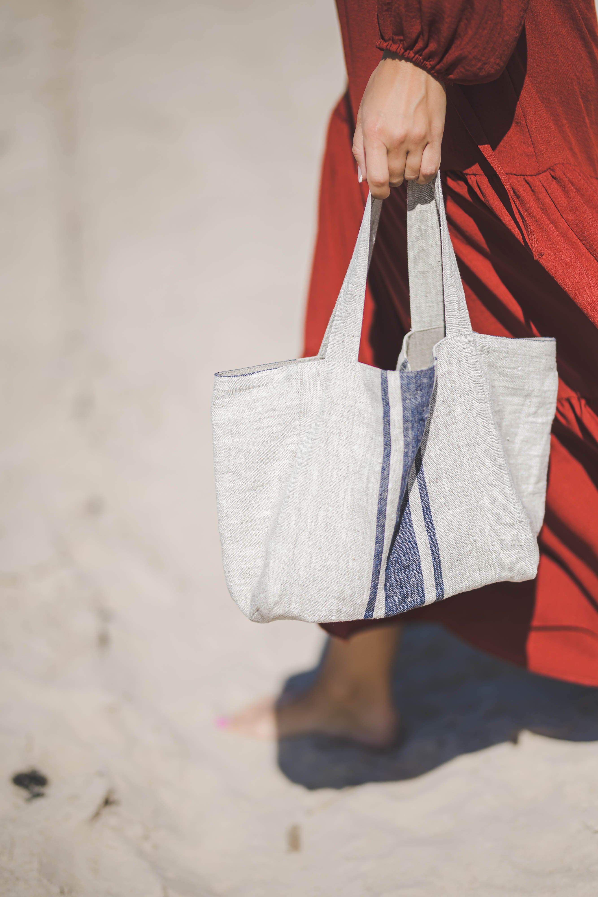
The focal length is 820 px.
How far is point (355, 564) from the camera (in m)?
0.745
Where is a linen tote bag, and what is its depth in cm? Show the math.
Location: (385, 453)
Edges: (263, 622), (471, 327)
Span in the image = √((471 - 263)² + (622 - 327)²) = 361 px
Physical span ≈ 34.0 cm
Depth = focal length × physical span / span in the image = 820 × 34.0 / 361 = 77.2 cm
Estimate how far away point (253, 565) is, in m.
0.772
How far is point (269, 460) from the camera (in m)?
0.770
